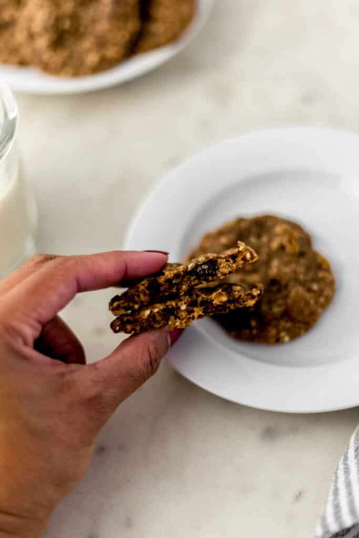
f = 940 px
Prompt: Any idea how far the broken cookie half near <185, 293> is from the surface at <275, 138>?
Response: 0.128 meters

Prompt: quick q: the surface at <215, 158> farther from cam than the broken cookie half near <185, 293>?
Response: Yes

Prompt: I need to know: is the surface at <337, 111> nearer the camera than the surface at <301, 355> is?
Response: No

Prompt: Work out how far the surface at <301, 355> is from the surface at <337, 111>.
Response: 0.169 meters

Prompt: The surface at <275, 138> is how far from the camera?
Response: 0.498 meters

